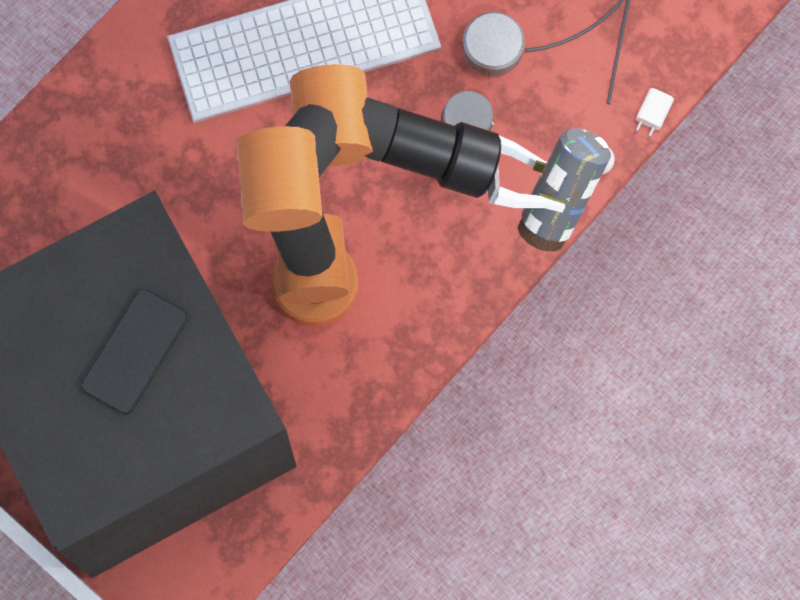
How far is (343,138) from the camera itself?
243.9cm

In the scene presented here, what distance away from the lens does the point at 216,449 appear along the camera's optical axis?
2.543 m

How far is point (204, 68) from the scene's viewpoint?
2942mm

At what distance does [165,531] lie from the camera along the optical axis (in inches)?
108.63

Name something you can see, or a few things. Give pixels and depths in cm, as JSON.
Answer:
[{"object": "keyboard", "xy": [293, 43], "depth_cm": 295.4}, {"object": "plug", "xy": [654, 110], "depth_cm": 292.5}]

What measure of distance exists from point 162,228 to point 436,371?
46.1cm

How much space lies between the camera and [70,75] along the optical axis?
9.702 ft

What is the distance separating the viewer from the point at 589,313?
145.51 inches

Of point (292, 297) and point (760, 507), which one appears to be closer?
point (292, 297)

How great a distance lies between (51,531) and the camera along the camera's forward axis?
2520 mm

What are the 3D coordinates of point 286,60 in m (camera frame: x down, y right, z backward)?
(-0.331, -0.157, -2.945)

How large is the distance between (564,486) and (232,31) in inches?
42.85

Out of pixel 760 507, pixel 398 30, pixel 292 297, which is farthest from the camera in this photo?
pixel 760 507

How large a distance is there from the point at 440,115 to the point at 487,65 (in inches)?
3.72

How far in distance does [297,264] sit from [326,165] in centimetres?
24.5

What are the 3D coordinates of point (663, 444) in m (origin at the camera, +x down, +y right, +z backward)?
(0.247, 0.450, -3.642)

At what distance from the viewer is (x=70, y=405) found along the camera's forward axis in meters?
2.555

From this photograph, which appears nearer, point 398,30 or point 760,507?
point 398,30
